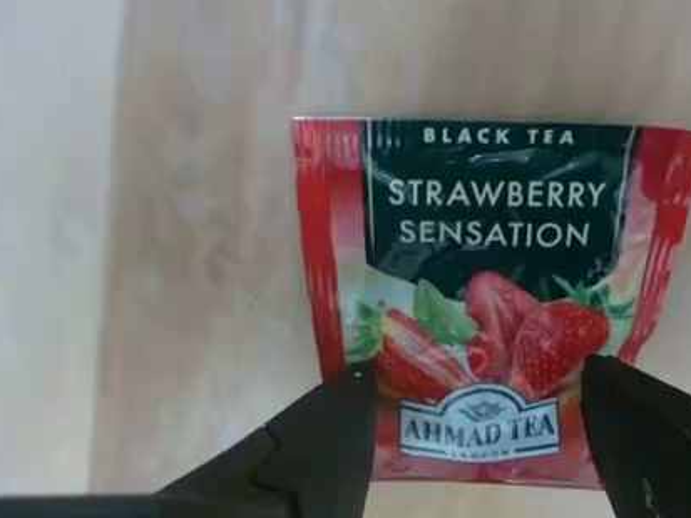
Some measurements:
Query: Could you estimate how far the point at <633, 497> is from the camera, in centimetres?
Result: 7.7 centimetres
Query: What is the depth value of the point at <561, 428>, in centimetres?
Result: 9.5 centimetres
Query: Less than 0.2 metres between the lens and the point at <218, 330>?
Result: yes
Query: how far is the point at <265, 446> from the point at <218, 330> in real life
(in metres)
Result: 0.030 metres
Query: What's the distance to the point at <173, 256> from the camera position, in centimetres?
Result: 9.0 centimetres
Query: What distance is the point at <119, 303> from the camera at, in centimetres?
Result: 9.4 centimetres
